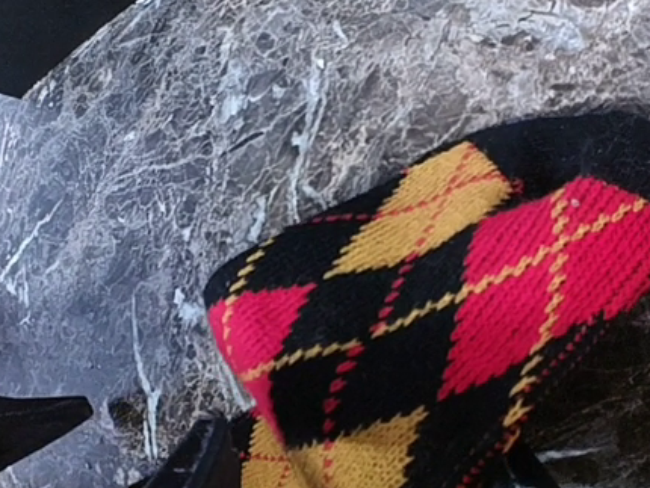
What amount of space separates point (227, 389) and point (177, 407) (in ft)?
0.099

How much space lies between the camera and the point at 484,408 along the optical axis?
8.1cm

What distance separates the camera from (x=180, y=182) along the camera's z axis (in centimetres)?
20.5

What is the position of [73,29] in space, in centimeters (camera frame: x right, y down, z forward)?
(-15.2, -13.0, 27.0)

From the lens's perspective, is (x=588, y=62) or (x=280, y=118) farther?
(x=280, y=118)

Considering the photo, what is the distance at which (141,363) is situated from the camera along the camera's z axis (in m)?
0.207

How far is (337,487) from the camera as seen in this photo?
0.296ft

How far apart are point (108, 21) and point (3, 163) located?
153 mm

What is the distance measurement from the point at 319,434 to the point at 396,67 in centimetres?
11.2

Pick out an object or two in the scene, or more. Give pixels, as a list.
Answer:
- argyle sock (437, 307)

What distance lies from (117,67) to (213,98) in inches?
3.65

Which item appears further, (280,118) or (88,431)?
(88,431)

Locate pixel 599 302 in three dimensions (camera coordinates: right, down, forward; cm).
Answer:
(4.5, 1.0, 7.7)

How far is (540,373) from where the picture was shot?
7.9 cm

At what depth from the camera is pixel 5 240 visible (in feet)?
1.041

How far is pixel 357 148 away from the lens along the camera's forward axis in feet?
0.516

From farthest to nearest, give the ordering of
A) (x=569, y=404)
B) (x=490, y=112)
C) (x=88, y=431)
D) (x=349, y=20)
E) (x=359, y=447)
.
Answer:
(x=88, y=431) → (x=349, y=20) → (x=490, y=112) → (x=569, y=404) → (x=359, y=447)

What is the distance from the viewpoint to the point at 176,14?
0.228m
